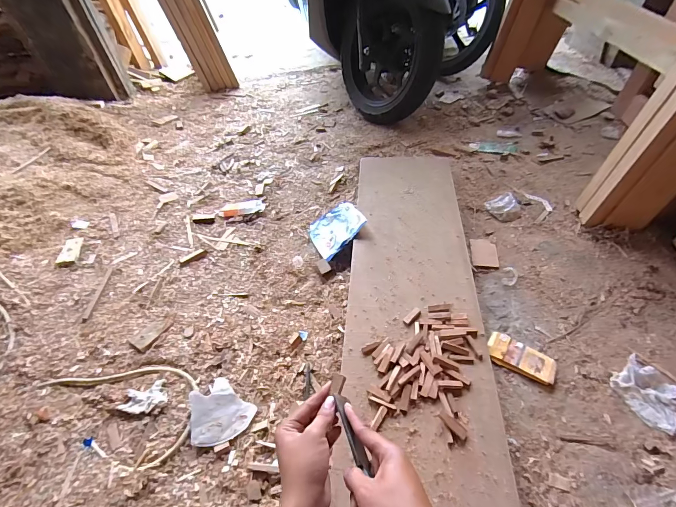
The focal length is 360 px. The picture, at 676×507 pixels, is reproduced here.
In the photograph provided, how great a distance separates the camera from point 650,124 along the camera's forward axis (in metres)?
0.743

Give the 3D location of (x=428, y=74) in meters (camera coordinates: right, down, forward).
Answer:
(0.321, -0.635, 1.270)

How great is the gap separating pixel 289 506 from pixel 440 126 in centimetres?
133.0

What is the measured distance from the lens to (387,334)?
28.56 inches

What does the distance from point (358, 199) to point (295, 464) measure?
0.749 metres

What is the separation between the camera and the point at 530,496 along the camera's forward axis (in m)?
0.555

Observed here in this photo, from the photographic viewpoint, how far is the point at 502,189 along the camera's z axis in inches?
41.96

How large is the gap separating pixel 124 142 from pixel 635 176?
5.330 feet

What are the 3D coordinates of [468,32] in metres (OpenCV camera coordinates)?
(0.746, -1.265, 2.047)

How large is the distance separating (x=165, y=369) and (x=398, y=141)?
1041 millimetres

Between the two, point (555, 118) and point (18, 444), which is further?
point (555, 118)

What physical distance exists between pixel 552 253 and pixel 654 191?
0.776 feet

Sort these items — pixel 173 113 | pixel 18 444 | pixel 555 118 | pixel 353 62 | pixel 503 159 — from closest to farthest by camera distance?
pixel 18 444
pixel 503 159
pixel 555 118
pixel 353 62
pixel 173 113

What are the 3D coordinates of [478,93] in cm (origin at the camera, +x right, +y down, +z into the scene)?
(60.0, -68.4, 153.5)

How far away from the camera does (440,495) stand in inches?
21.07

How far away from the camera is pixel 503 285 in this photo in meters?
0.839

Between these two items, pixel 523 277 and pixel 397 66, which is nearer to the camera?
pixel 523 277

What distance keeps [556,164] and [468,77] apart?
73.5cm

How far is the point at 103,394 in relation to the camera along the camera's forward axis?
2.428 feet

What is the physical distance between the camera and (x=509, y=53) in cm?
148.6

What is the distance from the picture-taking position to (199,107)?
174.7 centimetres

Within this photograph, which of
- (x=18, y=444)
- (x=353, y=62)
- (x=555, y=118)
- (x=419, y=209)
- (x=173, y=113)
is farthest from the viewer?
(x=173, y=113)

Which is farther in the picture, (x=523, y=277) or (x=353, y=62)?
(x=353, y=62)
